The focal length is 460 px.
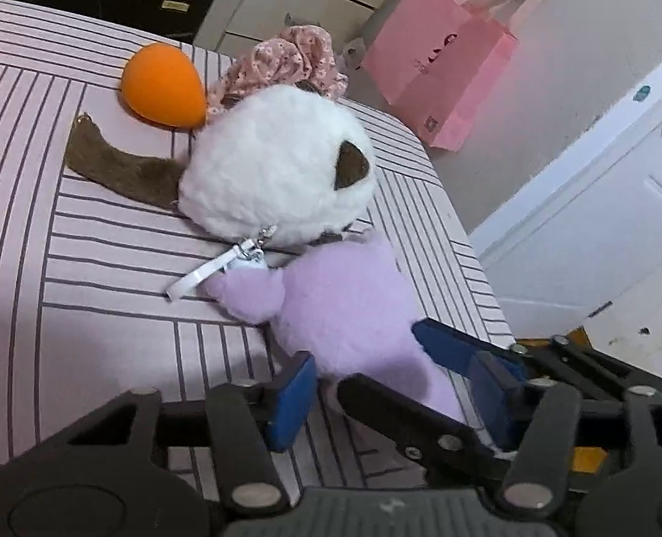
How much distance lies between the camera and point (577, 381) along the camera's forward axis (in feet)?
0.555

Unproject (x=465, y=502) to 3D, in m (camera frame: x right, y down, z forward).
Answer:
(0.018, 0.033, 0.057)

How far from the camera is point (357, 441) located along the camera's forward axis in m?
0.190

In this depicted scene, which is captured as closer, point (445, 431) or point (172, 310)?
point (445, 431)

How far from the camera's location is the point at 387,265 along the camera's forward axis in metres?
0.214

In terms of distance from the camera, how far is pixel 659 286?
131.4 cm

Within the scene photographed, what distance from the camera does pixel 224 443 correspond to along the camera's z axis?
0.260 feet

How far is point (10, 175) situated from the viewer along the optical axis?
0.163 meters

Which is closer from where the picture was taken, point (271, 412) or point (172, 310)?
point (271, 412)

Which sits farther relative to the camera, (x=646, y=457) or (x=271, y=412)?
(x=271, y=412)

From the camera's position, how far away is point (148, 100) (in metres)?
0.212

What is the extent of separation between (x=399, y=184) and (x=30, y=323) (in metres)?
0.263

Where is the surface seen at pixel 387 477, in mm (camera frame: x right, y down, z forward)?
(22, 91, 186)

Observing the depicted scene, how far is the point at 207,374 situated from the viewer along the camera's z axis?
172mm

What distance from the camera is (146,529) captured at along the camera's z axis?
2.07 inches

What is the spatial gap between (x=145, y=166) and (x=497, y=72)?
28.37 inches

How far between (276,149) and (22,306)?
115 millimetres

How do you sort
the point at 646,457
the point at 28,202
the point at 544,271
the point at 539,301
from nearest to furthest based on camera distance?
the point at 646,457 → the point at 28,202 → the point at 544,271 → the point at 539,301

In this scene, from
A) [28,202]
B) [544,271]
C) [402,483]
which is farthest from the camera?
[544,271]

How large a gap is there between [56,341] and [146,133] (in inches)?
4.87

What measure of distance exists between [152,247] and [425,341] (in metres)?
0.126

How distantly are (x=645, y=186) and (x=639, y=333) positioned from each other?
807mm

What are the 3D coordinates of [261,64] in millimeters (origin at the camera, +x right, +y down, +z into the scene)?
(-41, -112, 238)
